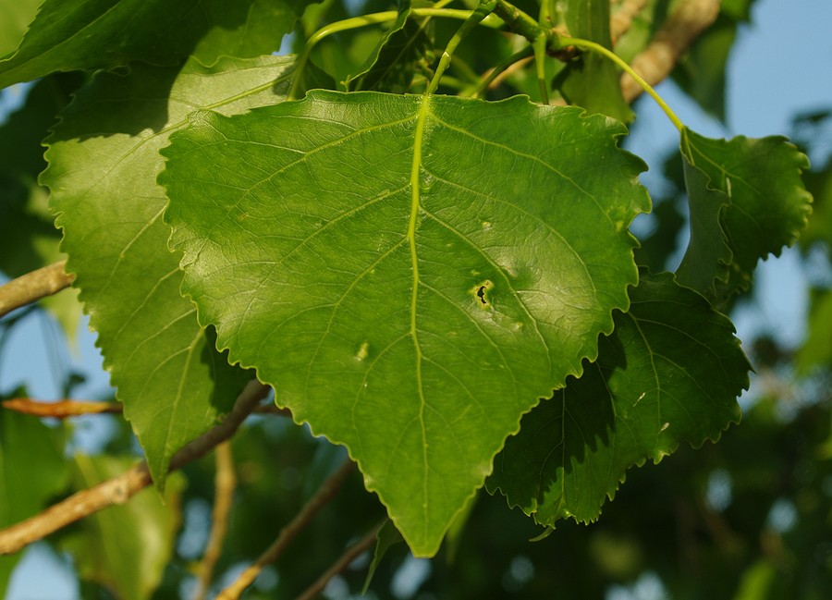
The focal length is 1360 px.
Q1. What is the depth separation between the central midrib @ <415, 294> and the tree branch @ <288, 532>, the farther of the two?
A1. 126 millimeters

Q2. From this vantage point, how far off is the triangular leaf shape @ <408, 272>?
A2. 227 millimeters

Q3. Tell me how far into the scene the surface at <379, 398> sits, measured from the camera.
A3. 217 millimeters

